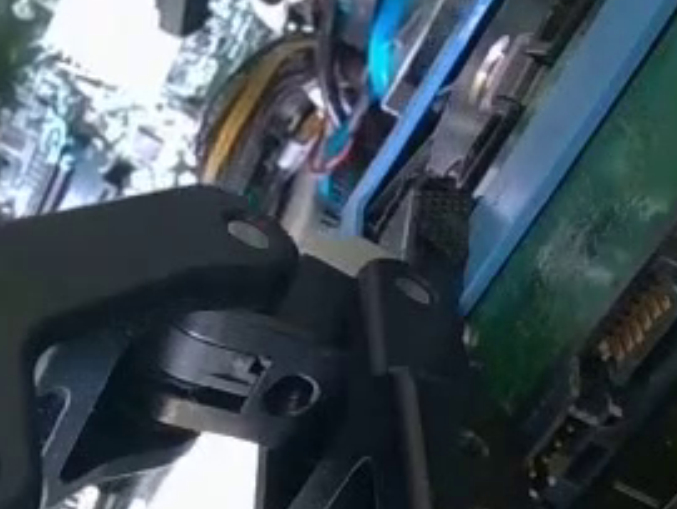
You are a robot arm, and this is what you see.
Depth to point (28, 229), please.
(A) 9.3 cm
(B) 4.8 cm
A
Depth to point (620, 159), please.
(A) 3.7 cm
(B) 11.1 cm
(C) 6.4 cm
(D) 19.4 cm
B
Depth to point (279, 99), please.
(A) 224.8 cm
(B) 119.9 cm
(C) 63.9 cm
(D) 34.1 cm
D
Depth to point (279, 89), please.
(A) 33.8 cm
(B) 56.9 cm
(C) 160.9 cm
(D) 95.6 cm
A
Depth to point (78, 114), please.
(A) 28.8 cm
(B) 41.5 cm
B
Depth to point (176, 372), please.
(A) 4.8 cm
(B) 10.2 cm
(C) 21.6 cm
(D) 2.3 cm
B
